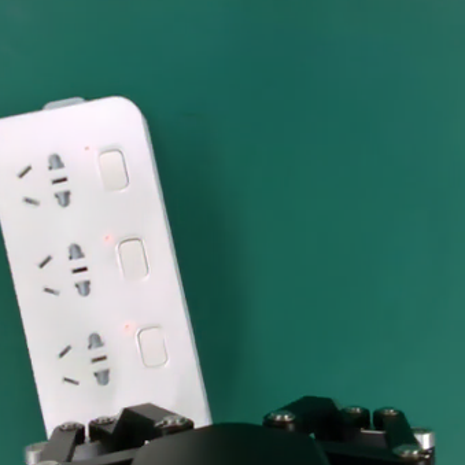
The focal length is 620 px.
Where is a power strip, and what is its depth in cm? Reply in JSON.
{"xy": [69, 152], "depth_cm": 28.4}
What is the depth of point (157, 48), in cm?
31.4
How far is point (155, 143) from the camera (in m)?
0.314
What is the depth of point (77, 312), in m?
0.285
